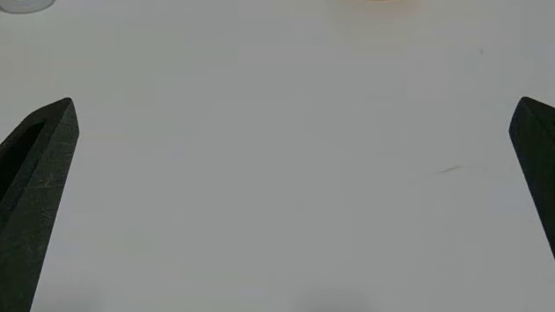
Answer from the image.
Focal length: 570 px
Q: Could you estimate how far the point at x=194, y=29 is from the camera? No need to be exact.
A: Maybe 16 inches.
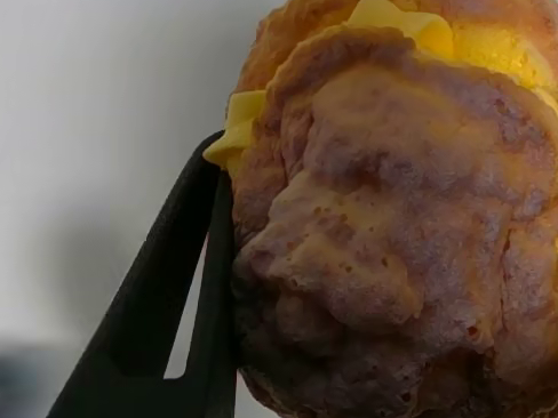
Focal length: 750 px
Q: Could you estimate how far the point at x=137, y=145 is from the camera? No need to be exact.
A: Maybe 16 inches.
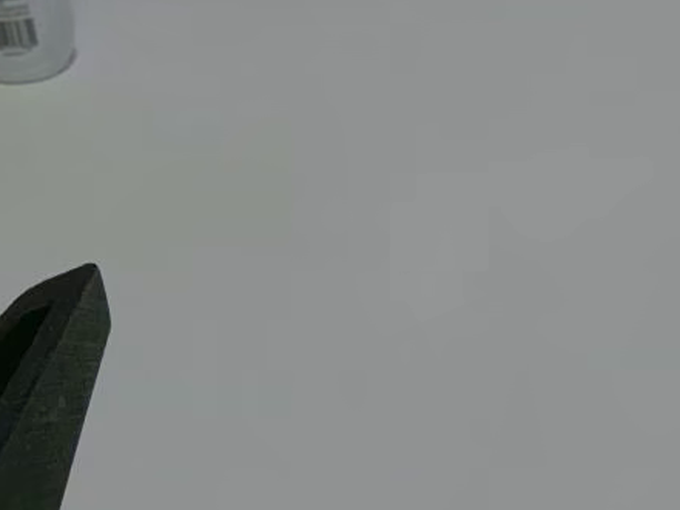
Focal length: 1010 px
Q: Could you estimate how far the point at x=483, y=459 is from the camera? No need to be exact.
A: Maybe 10 inches.
